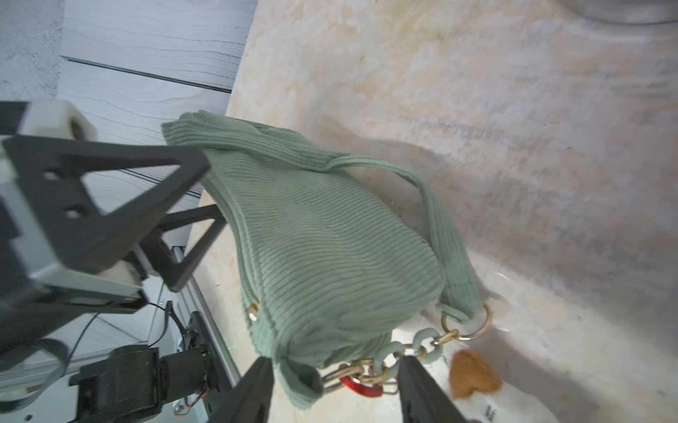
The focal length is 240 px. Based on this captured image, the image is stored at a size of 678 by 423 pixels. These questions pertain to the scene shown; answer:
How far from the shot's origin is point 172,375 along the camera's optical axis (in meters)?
0.330

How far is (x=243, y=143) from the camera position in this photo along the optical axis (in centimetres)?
18.7

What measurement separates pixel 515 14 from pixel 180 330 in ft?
1.887

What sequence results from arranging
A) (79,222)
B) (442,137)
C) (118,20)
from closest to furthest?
(79,222) → (442,137) → (118,20)

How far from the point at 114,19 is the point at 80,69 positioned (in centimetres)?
8.6

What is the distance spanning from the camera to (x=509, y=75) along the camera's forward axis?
164 millimetres

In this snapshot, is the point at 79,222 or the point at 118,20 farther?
the point at 118,20

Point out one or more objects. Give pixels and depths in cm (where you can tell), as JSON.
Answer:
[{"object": "chain", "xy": [396, 351]}, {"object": "bag", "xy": [330, 238], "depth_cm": 14.2}, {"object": "red clasp", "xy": [359, 386]}]

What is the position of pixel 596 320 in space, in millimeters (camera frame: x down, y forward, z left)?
(49, 127, -140)

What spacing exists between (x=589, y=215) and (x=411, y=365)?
13.4cm

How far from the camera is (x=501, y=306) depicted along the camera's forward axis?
0.505ft

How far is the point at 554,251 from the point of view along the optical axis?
14.0 cm

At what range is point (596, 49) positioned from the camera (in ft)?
0.452

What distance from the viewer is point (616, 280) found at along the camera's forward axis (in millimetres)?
124

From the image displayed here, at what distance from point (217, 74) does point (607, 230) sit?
55.9 cm

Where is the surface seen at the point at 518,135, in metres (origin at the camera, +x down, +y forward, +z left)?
(-0.054, 0.157, -0.121)

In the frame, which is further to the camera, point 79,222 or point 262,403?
point 79,222

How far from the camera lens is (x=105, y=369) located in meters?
0.285
